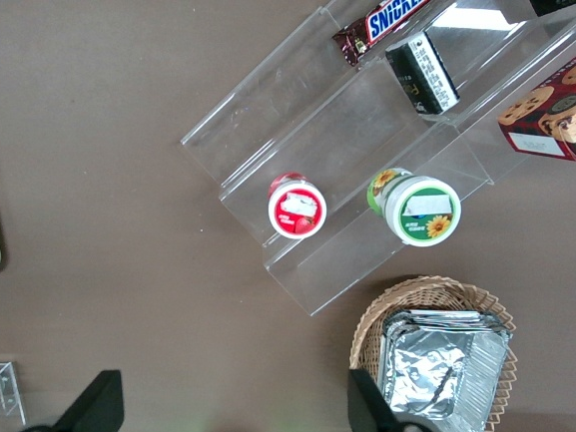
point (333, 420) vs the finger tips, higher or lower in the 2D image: Lower
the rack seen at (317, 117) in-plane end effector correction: Right by 8.1 cm, then up by 16.7 cm
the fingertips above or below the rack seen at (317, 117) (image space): Below
